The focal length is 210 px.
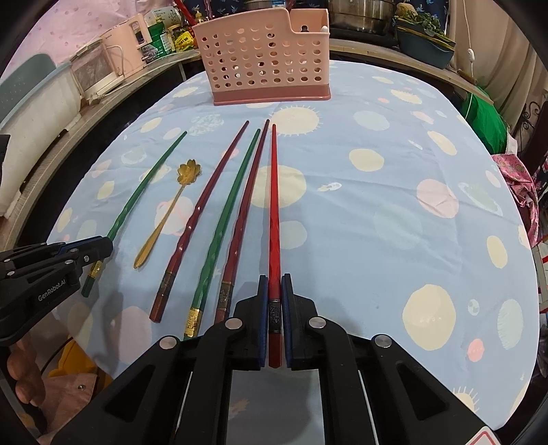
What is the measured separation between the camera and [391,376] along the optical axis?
44 mm

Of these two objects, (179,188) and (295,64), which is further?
(295,64)

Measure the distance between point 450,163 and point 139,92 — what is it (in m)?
0.79

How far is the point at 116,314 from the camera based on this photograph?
13.0cm

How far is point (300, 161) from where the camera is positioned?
192 mm

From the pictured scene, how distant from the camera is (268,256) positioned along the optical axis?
0.479ft

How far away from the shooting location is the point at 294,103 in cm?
25.8

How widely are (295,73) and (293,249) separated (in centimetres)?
24.3

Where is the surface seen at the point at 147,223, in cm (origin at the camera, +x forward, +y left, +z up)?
(17.7, 12.2, 0.7)

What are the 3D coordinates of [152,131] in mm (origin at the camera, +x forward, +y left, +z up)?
(281, 204, 163)

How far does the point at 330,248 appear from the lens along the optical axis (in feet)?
0.47

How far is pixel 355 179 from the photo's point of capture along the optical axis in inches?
6.81

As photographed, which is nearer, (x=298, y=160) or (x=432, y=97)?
(x=298, y=160)

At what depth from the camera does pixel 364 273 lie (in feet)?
0.43

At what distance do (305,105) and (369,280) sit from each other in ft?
0.78

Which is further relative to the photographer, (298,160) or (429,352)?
(298,160)

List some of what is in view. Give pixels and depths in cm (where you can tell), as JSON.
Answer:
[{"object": "bright red chopstick", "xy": [273, 205], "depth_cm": 16.1}, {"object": "table", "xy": [394, 212], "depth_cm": 15.1}, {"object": "pink perforated utensil holder", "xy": [264, 58], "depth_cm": 21.5}, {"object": "vegetable bowl", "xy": [425, 45]}]

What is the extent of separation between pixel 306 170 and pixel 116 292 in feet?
0.67
